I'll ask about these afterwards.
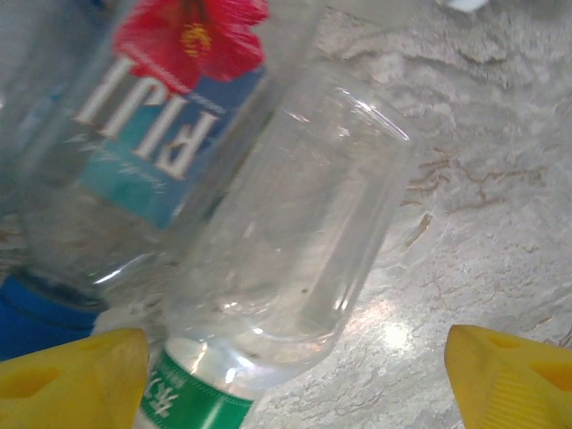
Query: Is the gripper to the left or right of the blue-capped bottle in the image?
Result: Right
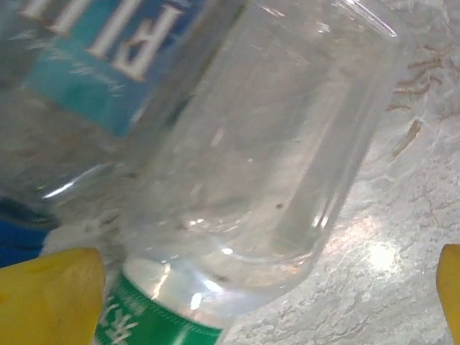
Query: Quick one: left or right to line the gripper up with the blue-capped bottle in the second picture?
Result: Left
